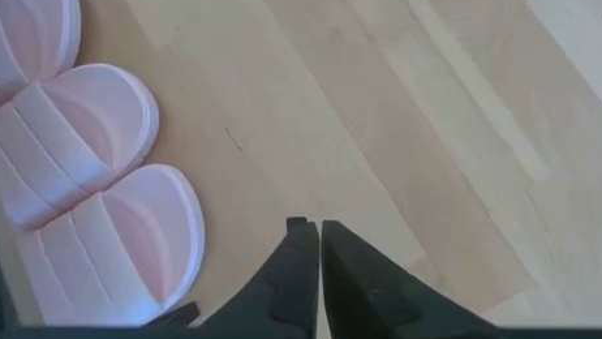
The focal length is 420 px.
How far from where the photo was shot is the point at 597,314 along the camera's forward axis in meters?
0.266

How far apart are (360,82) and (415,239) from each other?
116 mm

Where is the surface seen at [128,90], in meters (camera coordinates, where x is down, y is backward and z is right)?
(-0.057, -0.297, -0.124)

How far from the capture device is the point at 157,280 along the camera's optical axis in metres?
0.291

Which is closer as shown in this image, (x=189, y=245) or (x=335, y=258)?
(x=335, y=258)

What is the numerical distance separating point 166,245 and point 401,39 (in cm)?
21.8

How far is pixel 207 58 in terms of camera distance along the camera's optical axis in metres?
0.327

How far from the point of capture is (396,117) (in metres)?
0.297

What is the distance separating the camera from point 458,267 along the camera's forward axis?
0.931ft

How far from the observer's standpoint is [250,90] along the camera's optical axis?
12.56 inches

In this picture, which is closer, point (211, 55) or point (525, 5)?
point (525, 5)

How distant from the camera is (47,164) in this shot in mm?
316

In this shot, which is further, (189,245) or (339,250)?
(189,245)

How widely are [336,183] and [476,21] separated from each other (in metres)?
0.145

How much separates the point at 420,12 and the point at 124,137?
226mm

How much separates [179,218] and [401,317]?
0.800ft

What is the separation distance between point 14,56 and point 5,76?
0.017m

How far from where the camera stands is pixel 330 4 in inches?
12.23

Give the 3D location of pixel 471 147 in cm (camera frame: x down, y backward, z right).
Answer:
(-1.4, -28.7, 11.4)

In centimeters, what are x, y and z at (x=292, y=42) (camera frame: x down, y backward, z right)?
(-9.5, -31.5, -0.7)

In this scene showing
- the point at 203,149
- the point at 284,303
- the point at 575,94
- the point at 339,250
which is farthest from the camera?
the point at 203,149

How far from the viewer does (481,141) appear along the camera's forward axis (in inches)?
11.24

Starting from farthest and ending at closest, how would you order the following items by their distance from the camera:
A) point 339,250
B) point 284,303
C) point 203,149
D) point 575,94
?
point 203,149 > point 575,94 > point 339,250 > point 284,303
